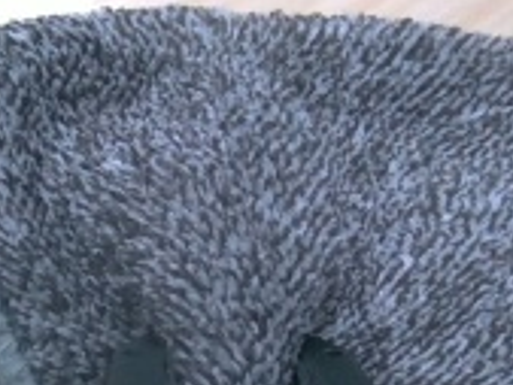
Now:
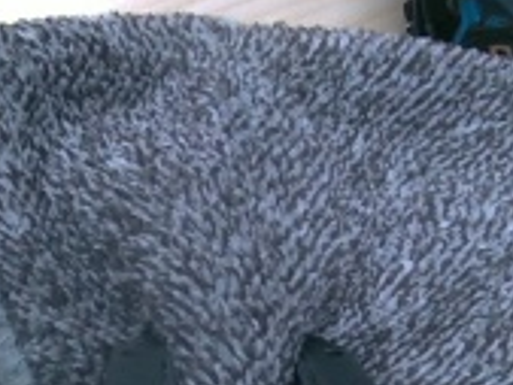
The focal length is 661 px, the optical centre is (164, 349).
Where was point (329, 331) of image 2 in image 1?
moved
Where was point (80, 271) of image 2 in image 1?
moved
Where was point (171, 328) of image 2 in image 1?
moved
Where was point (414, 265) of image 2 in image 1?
moved
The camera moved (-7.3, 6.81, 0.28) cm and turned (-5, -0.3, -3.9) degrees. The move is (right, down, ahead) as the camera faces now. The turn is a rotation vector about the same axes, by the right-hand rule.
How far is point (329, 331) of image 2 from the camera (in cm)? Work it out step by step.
Match in image 1: it moved, so can't triangulate
Estimated depth ≈ 9.8 cm
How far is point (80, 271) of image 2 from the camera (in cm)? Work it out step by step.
Match in image 1: it moved, so can't triangulate
Estimated depth ≈ 9.7 cm
